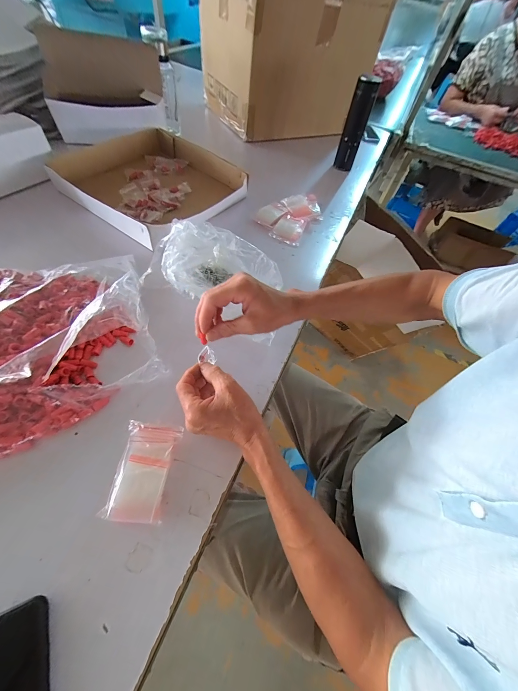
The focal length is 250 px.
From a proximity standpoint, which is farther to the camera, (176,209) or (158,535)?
(176,209)

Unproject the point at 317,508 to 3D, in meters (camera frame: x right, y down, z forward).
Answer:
(0.071, 0.197, 0.302)

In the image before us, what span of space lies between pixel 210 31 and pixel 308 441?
52.04 inches

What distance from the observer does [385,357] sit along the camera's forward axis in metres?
1.434

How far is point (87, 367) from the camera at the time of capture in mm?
387

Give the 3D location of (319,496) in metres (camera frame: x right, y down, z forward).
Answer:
(0.102, 0.254, 0.422)

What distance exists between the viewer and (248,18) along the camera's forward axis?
0.714m

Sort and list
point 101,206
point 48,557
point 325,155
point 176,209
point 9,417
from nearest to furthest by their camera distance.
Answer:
1. point 48,557
2. point 9,417
3. point 101,206
4. point 176,209
5. point 325,155

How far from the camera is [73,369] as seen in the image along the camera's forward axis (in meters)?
0.374

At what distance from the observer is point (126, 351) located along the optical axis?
42.3cm

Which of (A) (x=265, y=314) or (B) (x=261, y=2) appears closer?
(A) (x=265, y=314)

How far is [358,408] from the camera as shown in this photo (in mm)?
519

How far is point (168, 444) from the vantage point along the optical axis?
0.334 m

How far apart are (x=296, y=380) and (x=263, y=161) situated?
3.062 ft

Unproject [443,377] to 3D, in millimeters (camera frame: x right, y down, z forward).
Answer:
(992, 174, 1345)

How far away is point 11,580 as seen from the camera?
25.8 cm

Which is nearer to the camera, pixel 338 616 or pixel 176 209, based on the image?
pixel 338 616

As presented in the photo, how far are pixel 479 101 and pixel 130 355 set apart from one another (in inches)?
93.73

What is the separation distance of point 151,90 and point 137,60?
70 mm

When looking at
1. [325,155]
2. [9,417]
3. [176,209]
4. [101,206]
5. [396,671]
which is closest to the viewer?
[396,671]

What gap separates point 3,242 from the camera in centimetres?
61.8

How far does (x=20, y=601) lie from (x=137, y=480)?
0.138m

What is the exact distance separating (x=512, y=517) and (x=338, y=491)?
0.913 ft
